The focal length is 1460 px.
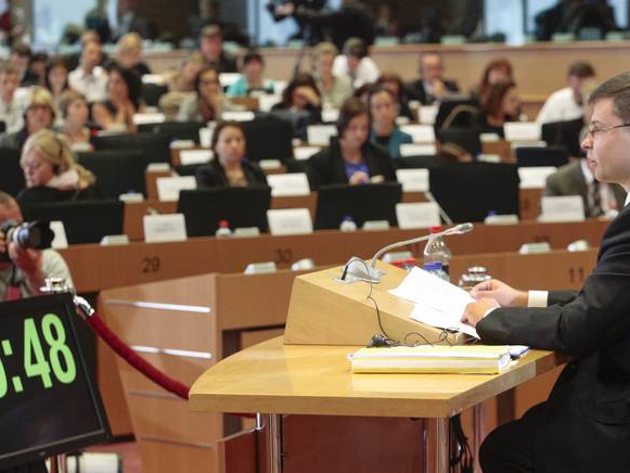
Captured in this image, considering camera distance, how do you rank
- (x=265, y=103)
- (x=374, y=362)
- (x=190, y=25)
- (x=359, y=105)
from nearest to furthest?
(x=374, y=362) < (x=359, y=105) < (x=265, y=103) < (x=190, y=25)

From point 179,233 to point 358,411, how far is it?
370 centimetres

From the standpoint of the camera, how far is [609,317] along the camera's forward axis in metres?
3.05

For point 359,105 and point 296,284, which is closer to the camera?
point 296,284

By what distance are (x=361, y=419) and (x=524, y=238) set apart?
10.9ft

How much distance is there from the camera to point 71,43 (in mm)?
18909

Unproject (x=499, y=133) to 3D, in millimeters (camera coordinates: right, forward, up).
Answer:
(1450, 11503, 806)

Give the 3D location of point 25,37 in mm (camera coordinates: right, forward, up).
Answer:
(-3795, 19263, 2609)

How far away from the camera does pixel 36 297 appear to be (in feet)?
12.8

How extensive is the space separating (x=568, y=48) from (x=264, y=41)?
4623 millimetres

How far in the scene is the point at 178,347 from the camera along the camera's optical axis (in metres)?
5.26

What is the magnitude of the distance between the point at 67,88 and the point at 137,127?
2.21m

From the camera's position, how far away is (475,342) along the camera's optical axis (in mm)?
3356

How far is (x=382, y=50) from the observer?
670 inches

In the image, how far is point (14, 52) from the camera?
47.4 feet

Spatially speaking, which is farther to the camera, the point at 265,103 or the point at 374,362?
the point at 265,103

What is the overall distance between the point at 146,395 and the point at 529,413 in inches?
90.9

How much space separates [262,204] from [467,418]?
94.0 inches

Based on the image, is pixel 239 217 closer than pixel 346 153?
Yes

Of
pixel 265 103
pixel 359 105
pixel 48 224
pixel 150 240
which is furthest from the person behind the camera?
pixel 265 103

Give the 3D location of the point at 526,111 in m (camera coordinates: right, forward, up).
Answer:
(2.24, 15.49, 1.33)

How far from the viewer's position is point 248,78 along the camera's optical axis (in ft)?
46.0

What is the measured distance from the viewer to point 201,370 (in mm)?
5175
